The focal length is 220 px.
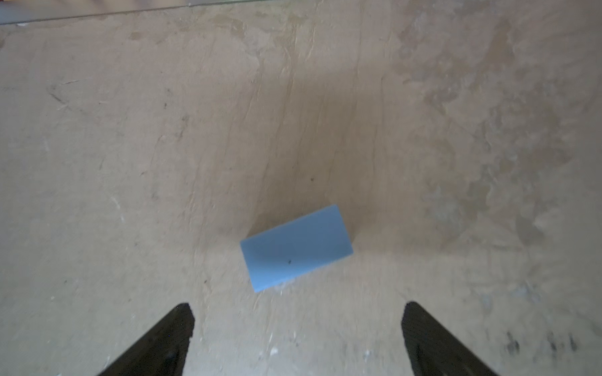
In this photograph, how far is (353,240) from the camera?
145mm

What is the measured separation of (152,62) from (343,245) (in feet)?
0.575

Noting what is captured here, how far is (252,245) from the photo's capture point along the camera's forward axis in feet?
0.426

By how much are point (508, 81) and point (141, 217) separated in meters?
0.260

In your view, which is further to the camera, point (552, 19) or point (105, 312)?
point (552, 19)

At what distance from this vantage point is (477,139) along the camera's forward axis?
0.152m

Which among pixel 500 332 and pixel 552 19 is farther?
pixel 552 19

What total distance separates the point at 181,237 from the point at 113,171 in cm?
6.5

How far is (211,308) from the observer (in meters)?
0.140

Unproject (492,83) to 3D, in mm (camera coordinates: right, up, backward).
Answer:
(129, 66, -156)

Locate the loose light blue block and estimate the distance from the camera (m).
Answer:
(296, 248), 0.129 m

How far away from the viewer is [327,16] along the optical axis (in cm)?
16.2

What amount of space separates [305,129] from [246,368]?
0.145 meters

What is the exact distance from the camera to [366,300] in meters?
0.141

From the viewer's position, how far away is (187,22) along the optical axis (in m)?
0.161

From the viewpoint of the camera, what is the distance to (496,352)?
5.44 inches

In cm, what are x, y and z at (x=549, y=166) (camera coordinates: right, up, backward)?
(16.0, 1.3, -15.0)
